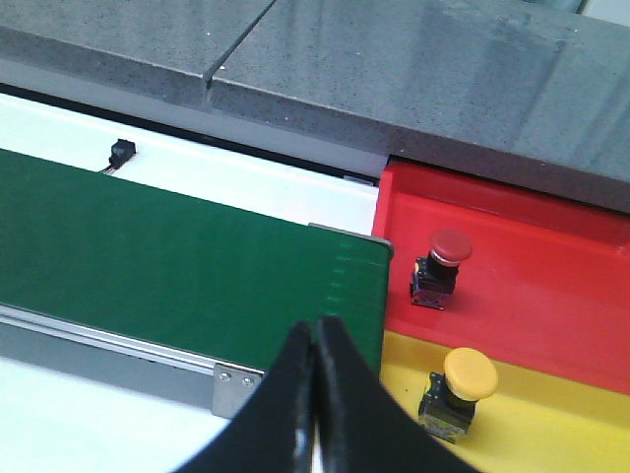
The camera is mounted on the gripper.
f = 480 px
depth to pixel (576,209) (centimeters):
57
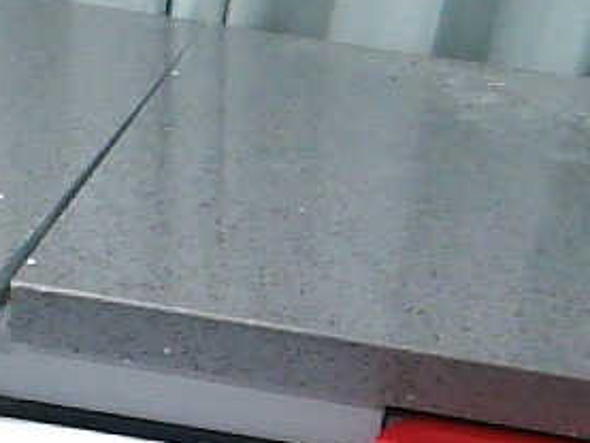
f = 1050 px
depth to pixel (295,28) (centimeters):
119
